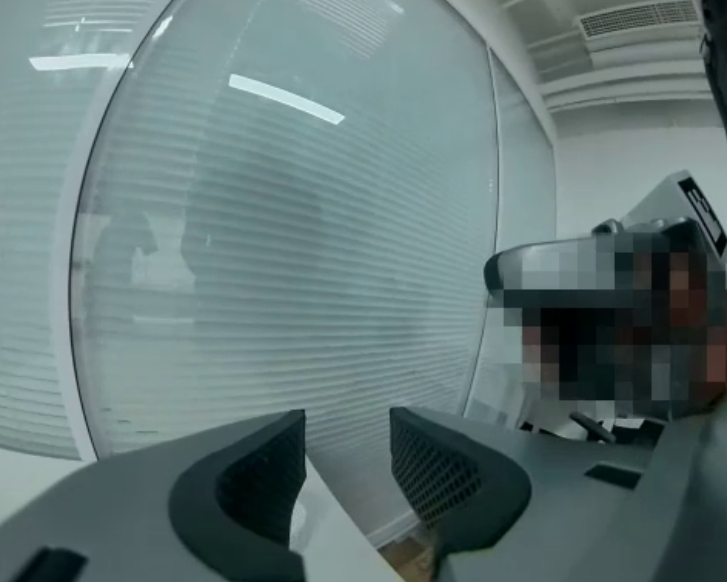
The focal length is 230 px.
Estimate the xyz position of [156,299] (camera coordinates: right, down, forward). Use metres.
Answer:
(-0.283, 0.010, 0.250)

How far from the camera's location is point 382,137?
45.0cm

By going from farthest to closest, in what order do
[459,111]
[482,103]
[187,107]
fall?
[482,103]
[459,111]
[187,107]

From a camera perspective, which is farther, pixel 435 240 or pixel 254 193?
pixel 435 240

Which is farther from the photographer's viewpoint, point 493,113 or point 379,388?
point 493,113

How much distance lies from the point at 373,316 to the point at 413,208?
26.4 cm

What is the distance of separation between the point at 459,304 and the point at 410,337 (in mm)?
220

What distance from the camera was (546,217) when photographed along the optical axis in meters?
1.168

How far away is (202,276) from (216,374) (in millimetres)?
155

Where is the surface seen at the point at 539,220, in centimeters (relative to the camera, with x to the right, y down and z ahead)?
(96.3, -38.5, 109.0)

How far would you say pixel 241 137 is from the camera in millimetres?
294

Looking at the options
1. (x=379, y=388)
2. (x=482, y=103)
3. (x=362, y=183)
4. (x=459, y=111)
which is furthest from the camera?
(x=482, y=103)

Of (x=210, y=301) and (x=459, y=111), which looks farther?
(x=459, y=111)

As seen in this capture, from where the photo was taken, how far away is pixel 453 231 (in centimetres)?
61.8

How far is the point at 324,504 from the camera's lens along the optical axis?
26.1cm

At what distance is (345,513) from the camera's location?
0.253m

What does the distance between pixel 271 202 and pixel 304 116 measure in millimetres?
174

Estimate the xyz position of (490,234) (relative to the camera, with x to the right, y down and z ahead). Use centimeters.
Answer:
(43.9, -19.5, 74.6)

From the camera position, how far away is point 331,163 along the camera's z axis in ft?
1.283

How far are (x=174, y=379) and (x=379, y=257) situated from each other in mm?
426

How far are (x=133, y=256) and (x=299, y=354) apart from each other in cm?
30.3

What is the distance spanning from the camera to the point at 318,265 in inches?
15.69

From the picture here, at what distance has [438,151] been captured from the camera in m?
0.555
